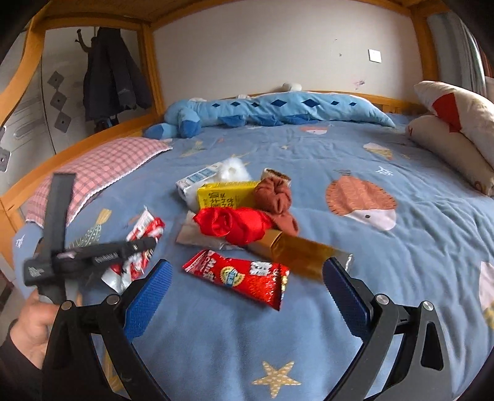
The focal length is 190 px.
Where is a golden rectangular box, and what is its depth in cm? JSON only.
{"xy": [296, 251], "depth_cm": 18.8}
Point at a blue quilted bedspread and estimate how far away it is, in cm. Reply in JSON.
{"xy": [308, 329], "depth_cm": 13.7}
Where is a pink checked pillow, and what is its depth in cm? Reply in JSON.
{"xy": [102, 167], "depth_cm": 50.2}
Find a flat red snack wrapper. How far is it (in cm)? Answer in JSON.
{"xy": [238, 279], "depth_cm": 17.1}
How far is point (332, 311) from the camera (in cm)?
14.5
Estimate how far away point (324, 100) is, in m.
0.832
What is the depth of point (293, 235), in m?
0.200
